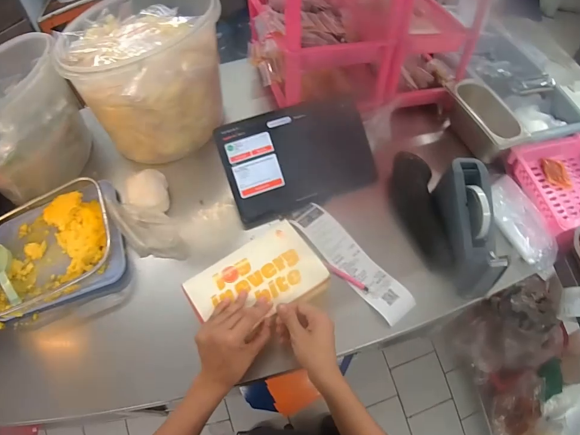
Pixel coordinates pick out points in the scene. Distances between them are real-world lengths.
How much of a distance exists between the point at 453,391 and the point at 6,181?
1414 mm

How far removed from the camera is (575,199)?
2.025 feet

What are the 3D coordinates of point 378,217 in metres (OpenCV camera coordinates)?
(0.153, -0.001, 0.623)

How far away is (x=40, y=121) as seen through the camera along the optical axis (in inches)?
21.58

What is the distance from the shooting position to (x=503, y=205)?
587 millimetres

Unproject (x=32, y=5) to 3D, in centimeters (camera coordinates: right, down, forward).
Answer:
(-106.4, -93.9, 108.2)

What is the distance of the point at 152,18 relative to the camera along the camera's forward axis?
565mm

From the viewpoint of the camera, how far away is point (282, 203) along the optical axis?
0.618 metres

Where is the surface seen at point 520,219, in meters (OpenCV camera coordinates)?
(0.418, -0.004, 0.571)

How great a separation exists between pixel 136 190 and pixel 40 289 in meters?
0.250

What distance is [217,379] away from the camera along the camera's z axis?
0.403 metres

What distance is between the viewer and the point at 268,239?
1.700ft

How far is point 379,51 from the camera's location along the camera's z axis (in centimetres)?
56.0

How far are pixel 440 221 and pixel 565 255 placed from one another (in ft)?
0.951

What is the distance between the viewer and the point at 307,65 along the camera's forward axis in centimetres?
53.7

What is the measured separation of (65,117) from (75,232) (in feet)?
0.719
